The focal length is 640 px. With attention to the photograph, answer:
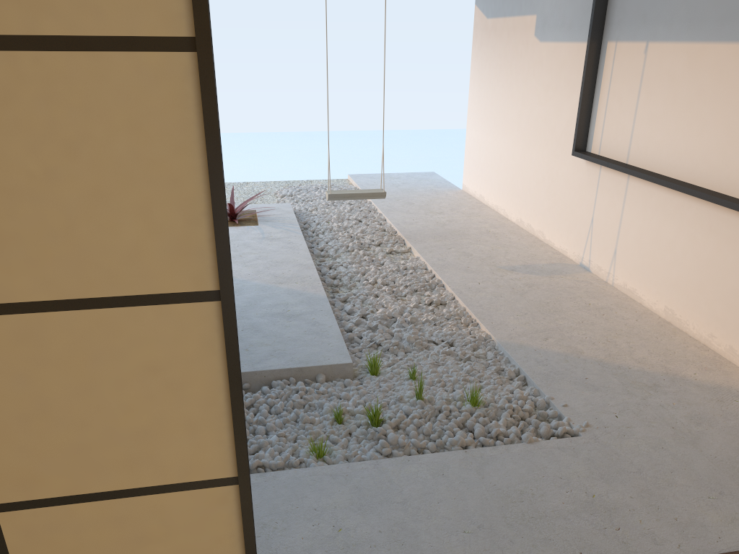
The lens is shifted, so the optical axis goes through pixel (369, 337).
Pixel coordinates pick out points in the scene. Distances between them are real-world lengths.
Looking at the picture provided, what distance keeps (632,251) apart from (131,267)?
3.83 m

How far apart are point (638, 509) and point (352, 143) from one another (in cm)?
1346

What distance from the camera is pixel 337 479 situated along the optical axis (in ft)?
7.69

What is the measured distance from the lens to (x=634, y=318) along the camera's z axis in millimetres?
3735

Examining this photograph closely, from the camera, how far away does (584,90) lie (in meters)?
4.21

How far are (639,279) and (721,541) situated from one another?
2195 mm

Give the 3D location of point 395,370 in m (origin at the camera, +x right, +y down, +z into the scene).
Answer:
(0.13, 0.16, 3.13)

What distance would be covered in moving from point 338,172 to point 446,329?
27.8 feet

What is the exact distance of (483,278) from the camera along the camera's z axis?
435 centimetres

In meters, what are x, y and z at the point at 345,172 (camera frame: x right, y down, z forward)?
(-0.43, -2.95, 11.43)

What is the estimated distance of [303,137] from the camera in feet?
50.9

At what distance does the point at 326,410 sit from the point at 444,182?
16.7 feet

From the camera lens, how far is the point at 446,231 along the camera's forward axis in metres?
5.41

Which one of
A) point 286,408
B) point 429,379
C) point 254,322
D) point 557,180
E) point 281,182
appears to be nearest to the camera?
point 286,408

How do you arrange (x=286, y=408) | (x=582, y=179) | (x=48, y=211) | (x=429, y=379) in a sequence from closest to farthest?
(x=48, y=211) → (x=286, y=408) → (x=429, y=379) → (x=582, y=179)

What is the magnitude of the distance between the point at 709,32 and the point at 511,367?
1.94 meters

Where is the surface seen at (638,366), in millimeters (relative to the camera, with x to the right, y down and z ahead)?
(1341, 148, 3179)

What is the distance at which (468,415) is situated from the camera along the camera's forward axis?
2709 millimetres

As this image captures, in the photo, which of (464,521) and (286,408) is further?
(286,408)

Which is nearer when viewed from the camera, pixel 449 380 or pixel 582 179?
pixel 449 380

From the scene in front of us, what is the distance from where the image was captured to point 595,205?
14.3 ft

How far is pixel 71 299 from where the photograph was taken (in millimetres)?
694
